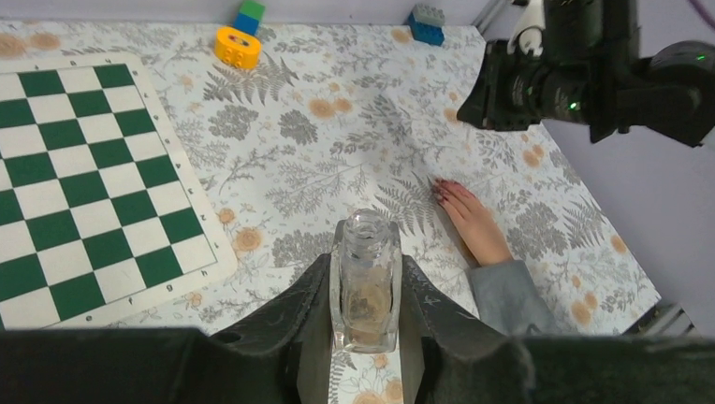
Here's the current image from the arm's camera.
Find the distance between the spot at pixel 697,95 and the camera. Tell me briefly. -> 11.6 in or so.
How much extra depth does the spot at pixel 14,91 have over the spot at pixel 90,322? Tell me briefly. -> Close to 3.1 in.
Which is at a greater distance from the camera, the spot at pixel 56,302 or the spot at pixel 209,236? Tell me briefly. -> the spot at pixel 209,236
